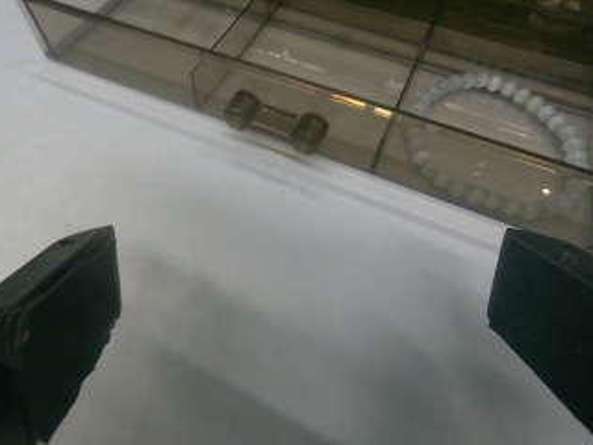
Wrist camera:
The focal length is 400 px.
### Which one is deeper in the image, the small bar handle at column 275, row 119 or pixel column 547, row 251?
small bar handle at column 275, row 119

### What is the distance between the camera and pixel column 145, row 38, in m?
0.134

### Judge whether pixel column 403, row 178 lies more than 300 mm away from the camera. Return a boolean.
false

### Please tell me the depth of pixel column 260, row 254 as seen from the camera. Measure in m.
0.127

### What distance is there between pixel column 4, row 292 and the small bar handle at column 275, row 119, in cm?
9.9

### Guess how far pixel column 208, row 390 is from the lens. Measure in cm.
10.5

